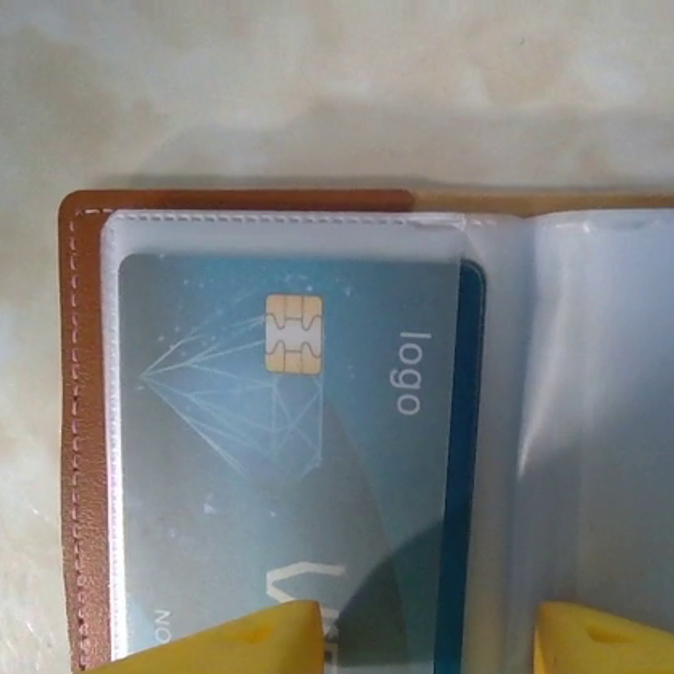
[request] From this vantage point, how far off is the blue credit card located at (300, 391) in centimeters? Roughly is fine. Tell me briefly.
[reply] Around 9 centimetres.
[request] The blue credit card: lateral and vertical shift needed to align the TCP in centimeters? Roughly is fine. Tell me briefly.
[reply] It needs 2 centimetres to the left and 3 centimetres up.
